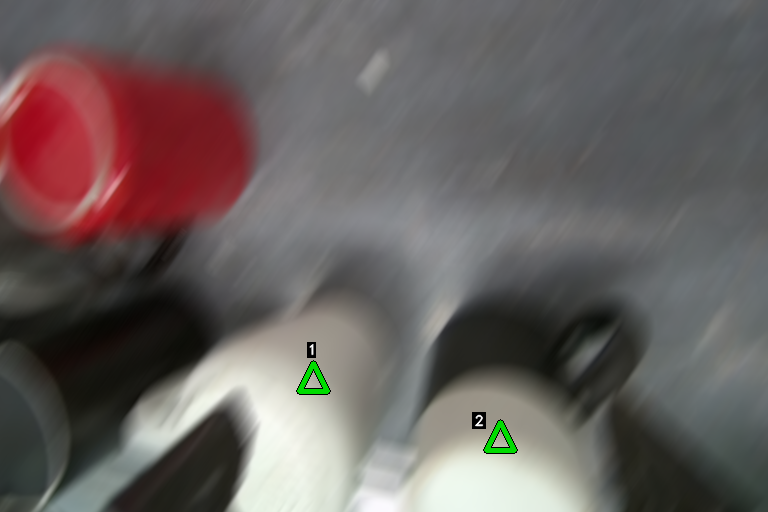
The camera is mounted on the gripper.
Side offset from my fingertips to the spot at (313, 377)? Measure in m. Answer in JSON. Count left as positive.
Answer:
{"left_m": 0.048}
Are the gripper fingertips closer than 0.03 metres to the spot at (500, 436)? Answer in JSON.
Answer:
{"result": false}
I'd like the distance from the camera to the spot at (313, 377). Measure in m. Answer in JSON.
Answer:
{"result_m": 0.172}
